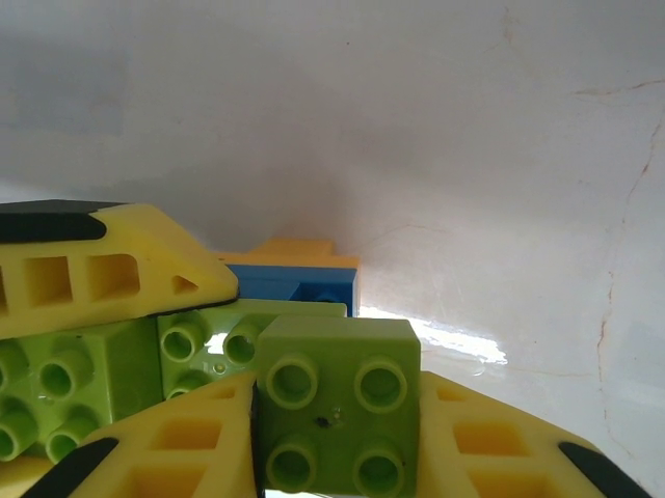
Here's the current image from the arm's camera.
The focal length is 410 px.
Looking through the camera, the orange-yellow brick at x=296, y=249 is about 190mm away.
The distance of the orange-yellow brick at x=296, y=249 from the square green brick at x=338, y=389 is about 115mm.
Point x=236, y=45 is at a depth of 187mm.
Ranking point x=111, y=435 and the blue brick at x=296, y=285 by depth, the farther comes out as the blue brick at x=296, y=285.
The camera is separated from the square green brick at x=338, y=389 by 79mm.
